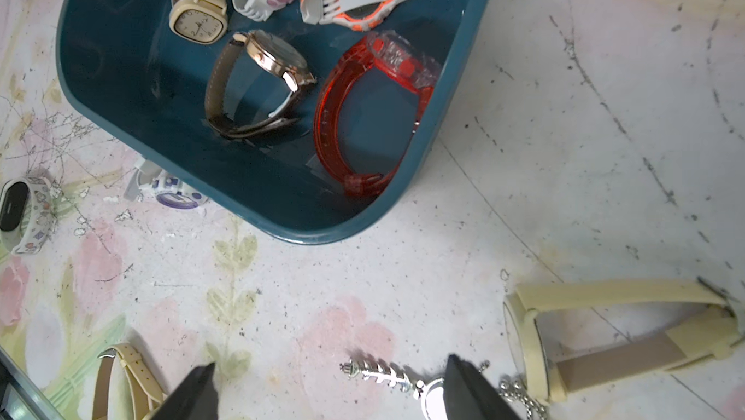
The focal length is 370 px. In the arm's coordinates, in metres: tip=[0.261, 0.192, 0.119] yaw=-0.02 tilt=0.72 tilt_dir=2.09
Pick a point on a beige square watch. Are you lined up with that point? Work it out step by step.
Beige square watch: at (198, 20)
Spot straight below the gripper: (411, 308)
Error right in the image ≈ -0.125 m
Error up in the image ≈ 0.159 m
Image right, in the arm's axes = (cos(yaw), sin(yaw)) = (cos(-0.02), sin(-0.02)) = (1.000, -0.020)
Image up, in the arm's axes = (-sin(yaw), cos(yaw)) = (0.020, 1.000)
Move = error right * image right + error up * image up = -0.125 * (1.000, -0.020) + 0.159 * (0.020, 1.000) = (-0.122, 0.162) m
Target = tip + move = (0.261, 0.192) + (-0.122, 0.162) = (0.139, 0.354) m
Distance to move = sqrt((-0.122)^2 + 0.162^2) = 0.203 m
Lined up (within 0.02 m)? 0.203 >= 0.02, so no
